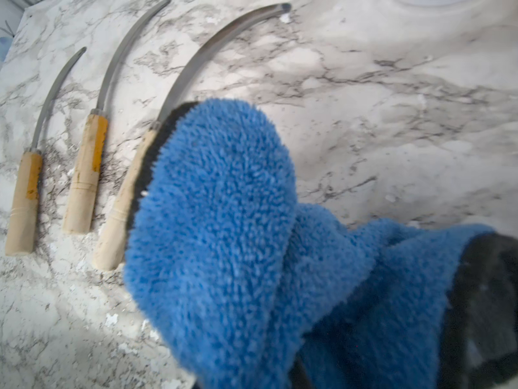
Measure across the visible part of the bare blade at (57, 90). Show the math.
True span ≈ 14.4 cm
Opposite edges: (31, 144), (76, 52)
Span in the image = √((76 - 31)² + (144 - 52)²) = 102 px
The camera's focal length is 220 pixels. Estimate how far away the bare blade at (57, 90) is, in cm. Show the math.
Depth = focal length × true span / span in the image = 220 × 14.4 / 102 = 31.1 cm
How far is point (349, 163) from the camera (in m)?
0.152
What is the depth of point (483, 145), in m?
0.127
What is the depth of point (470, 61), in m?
0.138
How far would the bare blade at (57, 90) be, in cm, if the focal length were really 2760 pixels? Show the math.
Depth = focal length × true span / span in the image = 2760 × 14.4 / 102 = 389.6 cm
